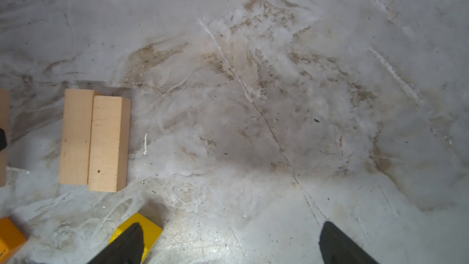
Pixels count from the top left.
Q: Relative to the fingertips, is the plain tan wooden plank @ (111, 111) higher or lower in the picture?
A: The plain tan wooden plank @ (111, 111) is higher in the picture.
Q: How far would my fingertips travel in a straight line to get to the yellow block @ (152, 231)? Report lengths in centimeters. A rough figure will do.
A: I'd put it at 9 centimeters.
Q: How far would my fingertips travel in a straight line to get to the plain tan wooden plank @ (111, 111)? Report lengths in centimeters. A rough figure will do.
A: I'd put it at 13 centimeters.
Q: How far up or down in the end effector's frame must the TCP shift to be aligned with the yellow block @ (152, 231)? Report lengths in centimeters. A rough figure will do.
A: Move the gripper 5 centimeters down.
